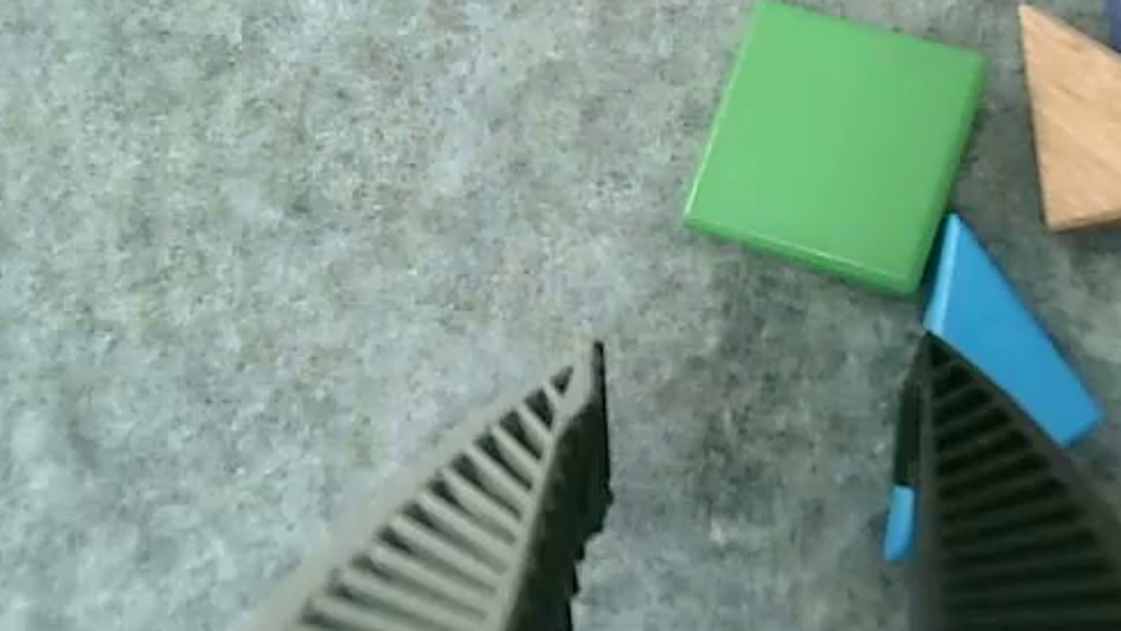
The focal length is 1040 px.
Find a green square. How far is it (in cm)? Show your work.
Position in the image: (841, 127)
Edge pixels: (798, 259), (873, 29)
Size in the image = √((873 − 798)² + (259 − 29)²) = 242 px
Actual size ≈ 3.2 cm
Distance from the camera = focal length × actual size ÷ size in the image = 1040 × 3.2 ÷ 242 = 13.8 cm
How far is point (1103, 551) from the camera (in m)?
0.086
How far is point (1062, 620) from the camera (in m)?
0.081
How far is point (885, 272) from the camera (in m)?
0.133
